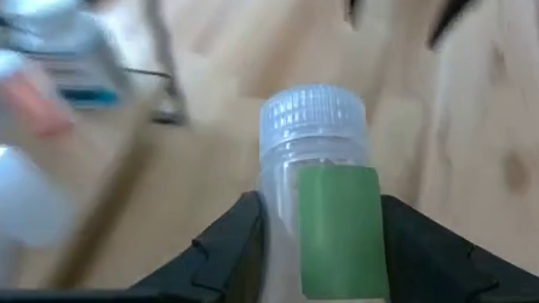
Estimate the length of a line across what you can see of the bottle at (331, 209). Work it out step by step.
Actual size ≈ 2.7 cm
Opposite edges: (267, 209), (379, 209)
Size in the image = 379 - 267 = 112 px
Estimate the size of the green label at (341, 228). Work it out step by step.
Actual size ≈ 3.0 cm
Opposite edges: (338, 166), (345, 298)
Size in the image = √((345 - 338)² + (298 - 166)²) = 132 px
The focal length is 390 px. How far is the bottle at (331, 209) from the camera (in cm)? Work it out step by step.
Distance = focal length × actual size / size in the image = 390 × 2.7 / 112 = 9.4 cm
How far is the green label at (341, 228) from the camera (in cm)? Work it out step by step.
Distance = focal length × actual size / size in the image = 390 × 3.0 / 132 = 8.9 cm
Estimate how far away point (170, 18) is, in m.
0.45
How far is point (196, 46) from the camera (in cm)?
41.2
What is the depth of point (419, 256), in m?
0.08
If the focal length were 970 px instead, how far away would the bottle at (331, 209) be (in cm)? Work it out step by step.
Distance = focal length × actual size / size in the image = 970 × 2.7 / 112 = 23.4 cm
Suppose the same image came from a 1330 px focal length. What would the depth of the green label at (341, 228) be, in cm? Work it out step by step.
Distance = focal length × actual size / size in the image = 1330 × 3.0 / 132 = 30.2 cm
